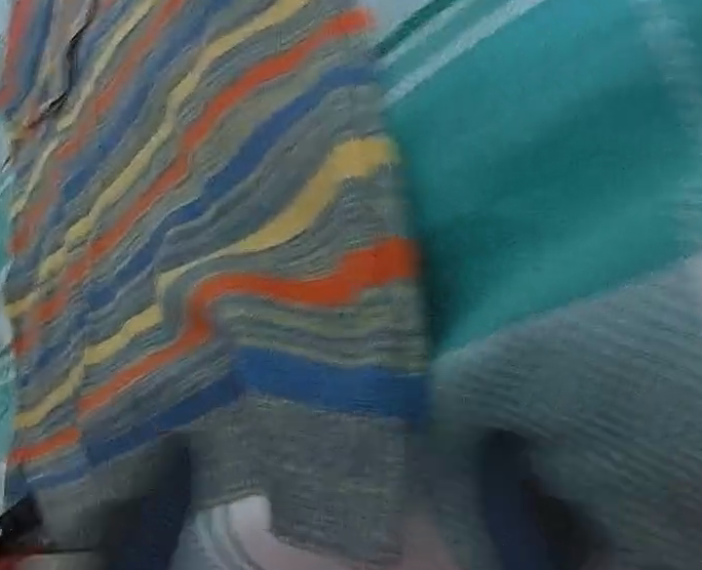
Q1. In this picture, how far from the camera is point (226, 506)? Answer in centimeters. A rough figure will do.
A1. 18 centimeters or so.

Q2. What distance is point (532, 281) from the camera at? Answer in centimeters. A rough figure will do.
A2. The depth is 11 centimeters.

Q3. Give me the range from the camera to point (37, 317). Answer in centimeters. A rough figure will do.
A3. Looks like 37 centimeters.

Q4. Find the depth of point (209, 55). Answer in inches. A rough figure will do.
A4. It's about 9 inches away.

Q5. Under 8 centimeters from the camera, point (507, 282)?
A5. No.

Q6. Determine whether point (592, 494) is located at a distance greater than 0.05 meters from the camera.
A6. Yes.

